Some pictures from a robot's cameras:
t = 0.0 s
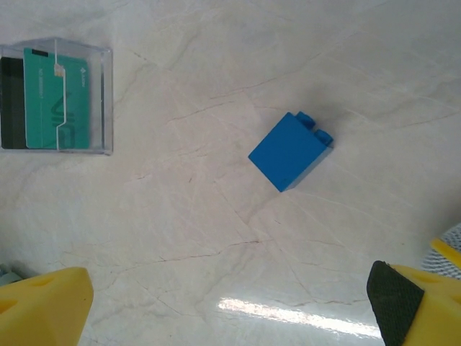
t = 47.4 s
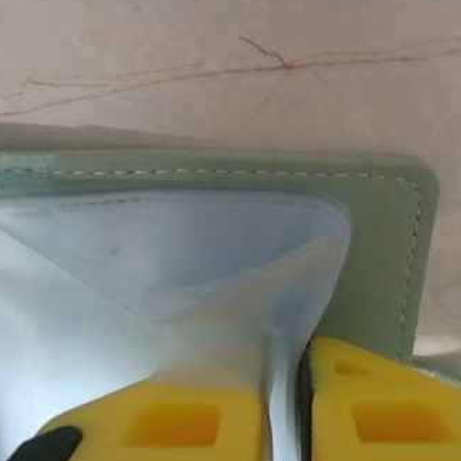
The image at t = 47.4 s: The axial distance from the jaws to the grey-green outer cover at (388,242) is 0.7cm.
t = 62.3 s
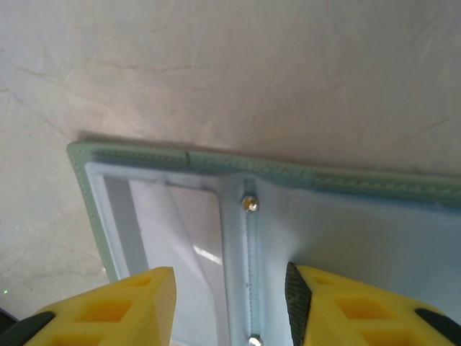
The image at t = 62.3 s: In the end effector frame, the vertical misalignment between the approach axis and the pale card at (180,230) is 0.7cm up.
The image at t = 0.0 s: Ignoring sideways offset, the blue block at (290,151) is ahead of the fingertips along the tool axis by 9.0cm.
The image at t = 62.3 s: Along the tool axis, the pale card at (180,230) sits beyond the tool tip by 1.7cm.
